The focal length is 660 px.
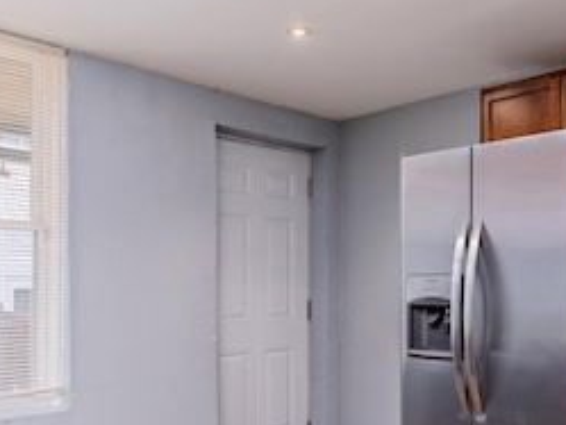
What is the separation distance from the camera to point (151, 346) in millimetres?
3732

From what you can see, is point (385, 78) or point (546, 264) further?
point (385, 78)

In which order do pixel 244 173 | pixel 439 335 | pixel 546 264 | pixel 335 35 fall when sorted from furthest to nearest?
pixel 244 173
pixel 335 35
pixel 439 335
pixel 546 264

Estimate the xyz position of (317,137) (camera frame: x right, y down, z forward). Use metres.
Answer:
(0.26, -0.49, 4.55)

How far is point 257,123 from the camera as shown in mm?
4284

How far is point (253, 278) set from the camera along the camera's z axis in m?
4.37

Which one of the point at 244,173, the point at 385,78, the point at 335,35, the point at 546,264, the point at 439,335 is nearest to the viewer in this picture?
the point at 546,264

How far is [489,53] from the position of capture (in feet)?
10.5

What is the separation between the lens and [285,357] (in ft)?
14.7

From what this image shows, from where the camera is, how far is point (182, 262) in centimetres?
388

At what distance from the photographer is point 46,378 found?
346 cm

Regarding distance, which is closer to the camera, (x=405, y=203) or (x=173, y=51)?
(x=405, y=203)

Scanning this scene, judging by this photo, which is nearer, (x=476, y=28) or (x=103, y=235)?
(x=476, y=28)

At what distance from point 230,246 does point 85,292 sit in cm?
99

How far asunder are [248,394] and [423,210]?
7.04 feet

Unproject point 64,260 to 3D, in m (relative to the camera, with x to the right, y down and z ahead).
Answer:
(-1.00, 0.25, 3.53)

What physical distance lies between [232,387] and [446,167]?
2285 millimetres

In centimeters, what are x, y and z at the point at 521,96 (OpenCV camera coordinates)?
(113, -56, 301)

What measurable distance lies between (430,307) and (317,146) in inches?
84.9

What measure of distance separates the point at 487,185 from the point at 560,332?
62 centimetres

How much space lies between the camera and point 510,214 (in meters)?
2.30

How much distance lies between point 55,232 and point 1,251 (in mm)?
241

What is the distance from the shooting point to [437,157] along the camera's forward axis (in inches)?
103
